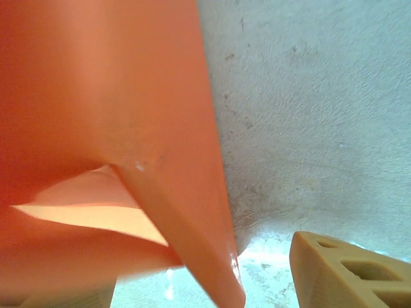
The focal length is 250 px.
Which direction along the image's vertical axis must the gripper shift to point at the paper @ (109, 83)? In the picture, up.
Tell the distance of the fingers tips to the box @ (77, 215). Estimated at 8.9 cm.
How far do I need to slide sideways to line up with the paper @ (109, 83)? Roughly 5.0 cm left for the paper @ (109, 83).
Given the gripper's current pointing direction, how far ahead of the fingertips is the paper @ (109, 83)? 6.2 cm forward.
